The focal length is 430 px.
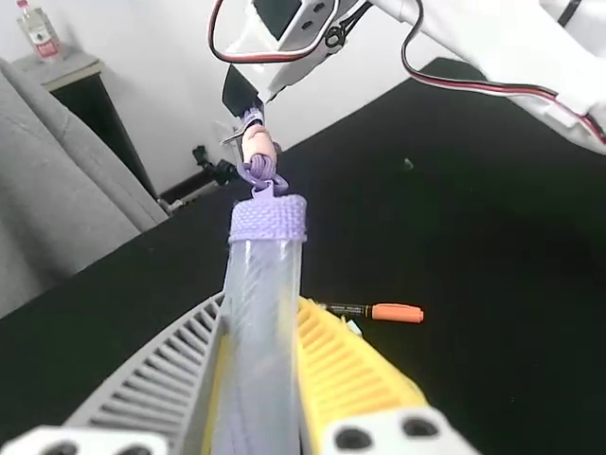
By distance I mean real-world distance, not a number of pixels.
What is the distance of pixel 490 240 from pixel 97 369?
1.575 feet

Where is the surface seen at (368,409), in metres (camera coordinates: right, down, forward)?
(0.015, 0.037, 0.087)

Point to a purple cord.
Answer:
[259, 174]

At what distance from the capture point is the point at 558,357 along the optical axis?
14.14 inches

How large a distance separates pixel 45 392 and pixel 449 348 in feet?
1.389

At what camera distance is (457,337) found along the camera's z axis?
40.3 centimetres

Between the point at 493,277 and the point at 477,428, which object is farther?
the point at 493,277

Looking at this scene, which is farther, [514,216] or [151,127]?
[151,127]

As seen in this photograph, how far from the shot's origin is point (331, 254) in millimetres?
573

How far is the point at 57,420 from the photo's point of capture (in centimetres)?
43.0

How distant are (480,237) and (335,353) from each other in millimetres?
480

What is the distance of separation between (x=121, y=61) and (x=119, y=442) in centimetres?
198.2

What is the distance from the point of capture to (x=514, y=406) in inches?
13.09

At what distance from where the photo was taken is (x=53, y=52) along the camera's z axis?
5.615 feet

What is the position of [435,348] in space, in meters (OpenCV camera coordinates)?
(0.132, 0.117, 0.399)

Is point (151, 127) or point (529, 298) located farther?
point (151, 127)

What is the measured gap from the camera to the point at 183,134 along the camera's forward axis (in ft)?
6.451

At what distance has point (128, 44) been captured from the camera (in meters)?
1.769
